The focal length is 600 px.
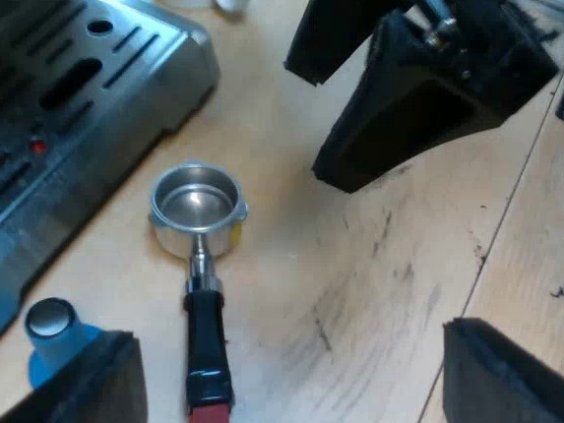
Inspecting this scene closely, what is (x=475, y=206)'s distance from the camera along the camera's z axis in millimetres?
448

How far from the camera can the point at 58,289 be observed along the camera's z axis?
38.3 cm

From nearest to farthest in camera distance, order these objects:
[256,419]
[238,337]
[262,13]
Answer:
[256,419] < [238,337] < [262,13]

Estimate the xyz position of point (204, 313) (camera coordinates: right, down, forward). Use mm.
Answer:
(-46, 61, 354)

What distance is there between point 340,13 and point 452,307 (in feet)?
0.693

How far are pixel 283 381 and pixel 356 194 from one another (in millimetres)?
156

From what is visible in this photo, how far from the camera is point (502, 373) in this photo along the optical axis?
0.301ft

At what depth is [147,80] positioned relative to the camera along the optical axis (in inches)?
16.41

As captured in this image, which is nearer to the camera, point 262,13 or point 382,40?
point 382,40

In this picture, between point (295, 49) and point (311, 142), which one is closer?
point (295, 49)

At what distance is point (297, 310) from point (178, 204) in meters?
0.108

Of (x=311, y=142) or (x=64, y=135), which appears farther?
(x=311, y=142)

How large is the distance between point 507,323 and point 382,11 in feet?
0.736

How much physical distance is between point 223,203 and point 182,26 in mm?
145

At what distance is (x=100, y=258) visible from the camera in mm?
399

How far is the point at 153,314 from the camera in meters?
0.378

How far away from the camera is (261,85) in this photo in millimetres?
508

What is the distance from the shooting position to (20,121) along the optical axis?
387mm

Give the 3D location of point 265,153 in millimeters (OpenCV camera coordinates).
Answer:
(-13, -45, 464)

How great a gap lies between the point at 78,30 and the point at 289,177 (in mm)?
186

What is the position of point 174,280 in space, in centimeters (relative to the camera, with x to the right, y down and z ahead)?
(-7.1, 4.6, 39.3)

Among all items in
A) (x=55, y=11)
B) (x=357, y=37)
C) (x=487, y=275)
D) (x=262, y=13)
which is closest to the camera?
(x=357, y=37)

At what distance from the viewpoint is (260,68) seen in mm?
520
